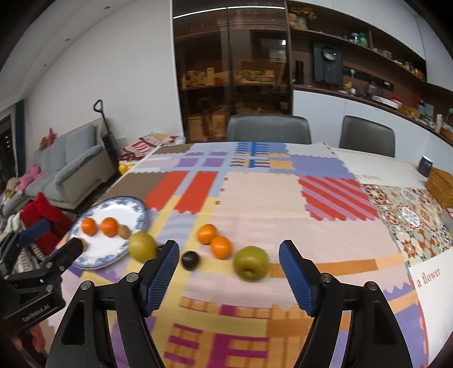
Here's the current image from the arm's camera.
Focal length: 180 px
the green apple at (250, 262) aperture needed = 1.8 inches
